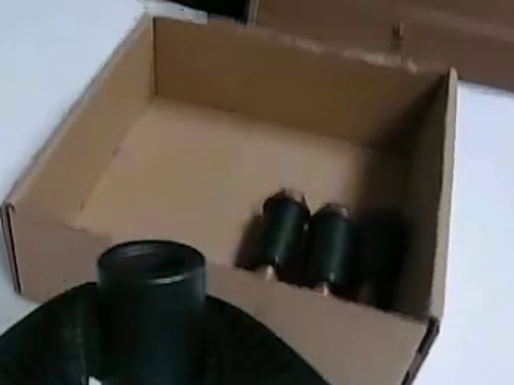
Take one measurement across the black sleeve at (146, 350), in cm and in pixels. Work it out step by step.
Actual size ≈ 2.0 cm
Endpoints: (98, 350), (202, 352)
Size in pixels = √((202 - 98)² + (352 - 350)²) = 104 px
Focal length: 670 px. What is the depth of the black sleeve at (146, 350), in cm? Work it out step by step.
Depth = focal length × actual size / size in pixels = 670 × 2.0 / 104 = 12.9 cm
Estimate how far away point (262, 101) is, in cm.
35.6
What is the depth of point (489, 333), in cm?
26.8
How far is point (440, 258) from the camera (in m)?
0.227
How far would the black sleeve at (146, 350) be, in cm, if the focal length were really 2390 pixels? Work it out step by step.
Depth = focal length × actual size / size in pixels = 2390 × 2.0 / 104 = 46.0 cm
